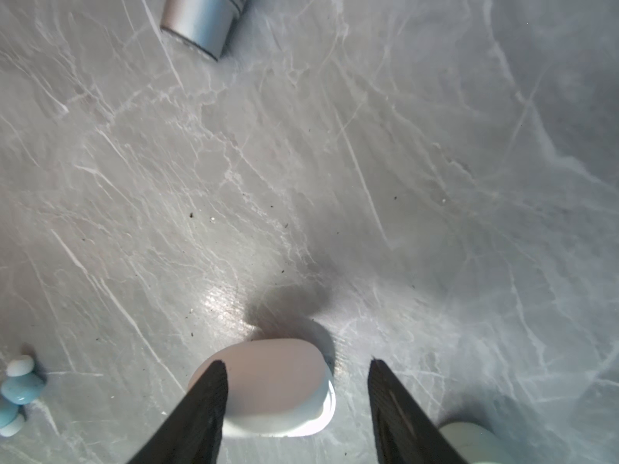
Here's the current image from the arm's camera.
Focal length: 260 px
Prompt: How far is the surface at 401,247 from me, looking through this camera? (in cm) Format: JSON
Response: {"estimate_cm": 13.0}

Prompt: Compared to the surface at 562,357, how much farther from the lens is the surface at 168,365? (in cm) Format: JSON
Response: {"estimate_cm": 2.5}

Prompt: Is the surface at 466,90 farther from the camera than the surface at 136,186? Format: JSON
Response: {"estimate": false}

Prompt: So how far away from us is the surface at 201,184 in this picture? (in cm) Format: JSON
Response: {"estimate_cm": 13.5}

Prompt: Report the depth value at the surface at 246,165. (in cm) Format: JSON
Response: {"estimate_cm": 13.1}

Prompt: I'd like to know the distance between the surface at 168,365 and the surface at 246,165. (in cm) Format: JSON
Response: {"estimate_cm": 12.2}

